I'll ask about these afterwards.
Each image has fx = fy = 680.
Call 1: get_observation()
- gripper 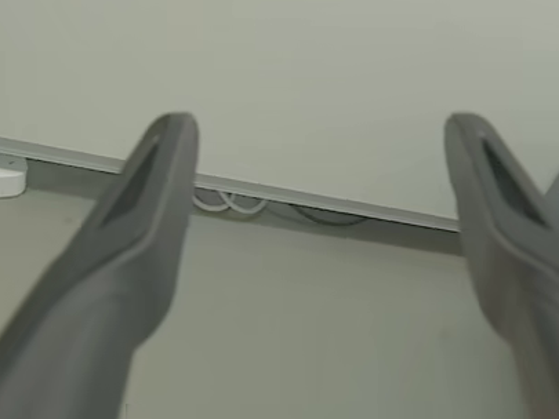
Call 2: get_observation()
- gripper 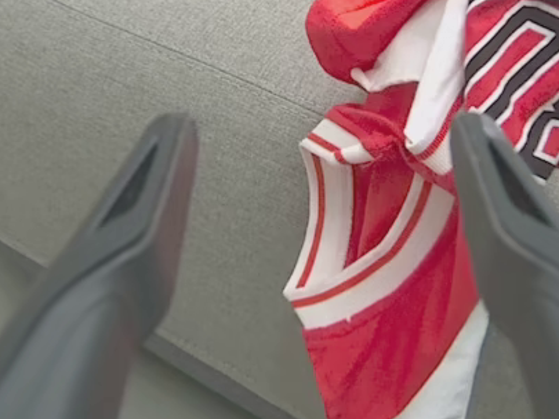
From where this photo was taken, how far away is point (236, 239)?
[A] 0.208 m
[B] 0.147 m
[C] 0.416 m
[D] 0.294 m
C

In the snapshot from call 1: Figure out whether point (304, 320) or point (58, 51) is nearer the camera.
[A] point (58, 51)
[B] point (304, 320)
A

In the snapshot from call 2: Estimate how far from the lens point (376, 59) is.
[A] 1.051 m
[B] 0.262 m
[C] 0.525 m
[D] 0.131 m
B

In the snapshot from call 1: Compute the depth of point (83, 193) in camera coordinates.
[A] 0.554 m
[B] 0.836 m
B

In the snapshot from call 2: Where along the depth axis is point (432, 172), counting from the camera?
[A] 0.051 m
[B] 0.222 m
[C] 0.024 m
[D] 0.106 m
B

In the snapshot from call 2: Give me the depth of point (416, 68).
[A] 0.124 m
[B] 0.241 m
B

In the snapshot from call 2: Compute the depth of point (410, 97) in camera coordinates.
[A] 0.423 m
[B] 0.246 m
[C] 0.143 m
B

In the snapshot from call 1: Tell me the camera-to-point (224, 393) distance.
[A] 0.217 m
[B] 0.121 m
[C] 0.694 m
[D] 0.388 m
C

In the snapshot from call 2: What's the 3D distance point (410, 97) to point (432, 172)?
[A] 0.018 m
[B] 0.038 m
B

